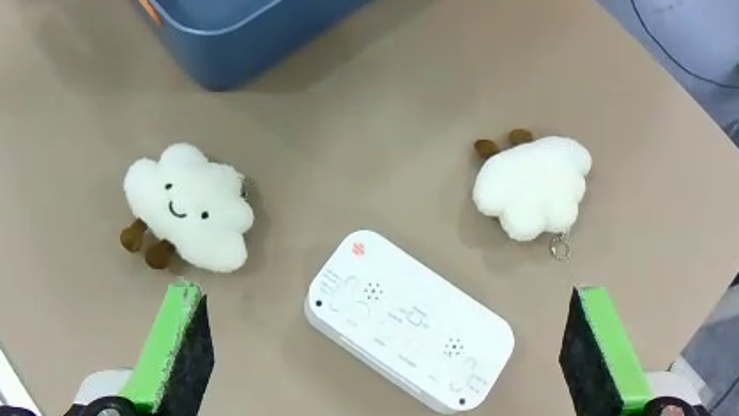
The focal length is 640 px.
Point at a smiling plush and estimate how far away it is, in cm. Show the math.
Location: (186, 209)
Endpoints: (185, 259), (192, 146)
Size in the image = √((192 - 185)² + (259 - 146)²) = 113 px
Physical size ≈ 8.1 cm
Depth = focal length · physical size / size in the image = 640 · 8.1 / 113 = 45.9 cm
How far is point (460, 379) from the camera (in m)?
0.386
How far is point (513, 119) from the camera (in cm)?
52.6
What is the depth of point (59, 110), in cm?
47.9
